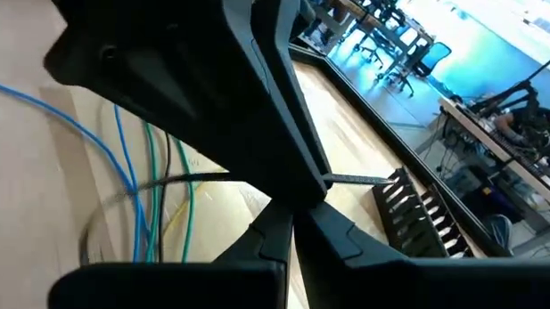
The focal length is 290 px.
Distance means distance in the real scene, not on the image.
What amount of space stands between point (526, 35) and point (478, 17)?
0.537 metres

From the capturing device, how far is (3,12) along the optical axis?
21.2cm

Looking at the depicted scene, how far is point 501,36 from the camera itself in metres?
3.251

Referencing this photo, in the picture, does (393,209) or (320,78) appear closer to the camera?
(393,209)

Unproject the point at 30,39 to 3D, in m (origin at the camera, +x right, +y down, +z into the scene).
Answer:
(-0.178, -0.084, 0.208)

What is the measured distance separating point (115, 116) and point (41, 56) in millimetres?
68

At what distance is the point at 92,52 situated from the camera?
69 mm

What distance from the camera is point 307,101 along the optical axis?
426 mm

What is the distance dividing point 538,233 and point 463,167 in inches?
25.08

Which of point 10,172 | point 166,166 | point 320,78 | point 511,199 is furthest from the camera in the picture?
point 511,199

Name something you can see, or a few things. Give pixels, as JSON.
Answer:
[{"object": "strip", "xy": [349, 178]}]

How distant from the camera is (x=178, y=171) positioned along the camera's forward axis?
202 millimetres

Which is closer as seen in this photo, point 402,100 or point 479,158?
point 479,158

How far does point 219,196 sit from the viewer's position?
0.681 ft

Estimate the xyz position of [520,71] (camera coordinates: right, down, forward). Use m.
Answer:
(2.628, -0.888, 3.084)

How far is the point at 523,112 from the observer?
2127 millimetres

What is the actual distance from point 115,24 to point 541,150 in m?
2.742

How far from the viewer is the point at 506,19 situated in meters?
3.225
